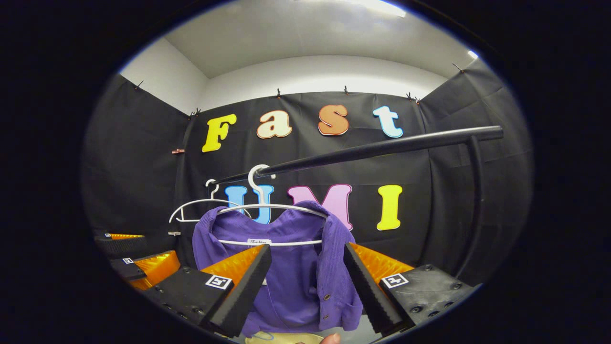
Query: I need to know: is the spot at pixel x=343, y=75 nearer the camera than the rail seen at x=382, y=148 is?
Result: no
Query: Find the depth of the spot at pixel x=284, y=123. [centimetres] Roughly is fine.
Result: approx. 94 centimetres
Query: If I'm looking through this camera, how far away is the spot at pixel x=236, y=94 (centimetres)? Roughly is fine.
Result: approx. 127 centimetres
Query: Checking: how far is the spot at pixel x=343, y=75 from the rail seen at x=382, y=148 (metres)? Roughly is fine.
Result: approx. 1.60 metres
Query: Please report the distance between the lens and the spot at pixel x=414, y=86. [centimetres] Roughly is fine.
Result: approx. 111 centimetres
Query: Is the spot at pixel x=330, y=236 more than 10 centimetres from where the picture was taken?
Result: yes
